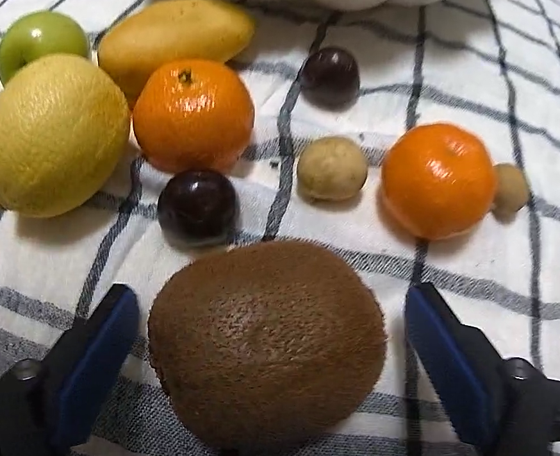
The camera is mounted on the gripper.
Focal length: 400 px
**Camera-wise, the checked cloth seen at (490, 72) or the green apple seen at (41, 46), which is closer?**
Going with the green apple.

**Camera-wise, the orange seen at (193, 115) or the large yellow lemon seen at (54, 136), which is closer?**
Going with the large yellow lemon.

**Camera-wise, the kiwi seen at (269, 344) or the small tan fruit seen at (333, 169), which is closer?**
Going with the kiwi.

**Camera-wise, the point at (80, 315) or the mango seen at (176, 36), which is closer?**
Going with the point at (80, 315).

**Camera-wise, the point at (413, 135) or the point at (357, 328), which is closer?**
Going with the point at (357, 328).

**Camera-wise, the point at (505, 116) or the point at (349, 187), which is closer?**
Going with the point at (349, 187).

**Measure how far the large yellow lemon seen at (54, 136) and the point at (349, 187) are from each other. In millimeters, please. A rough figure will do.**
~106 mm

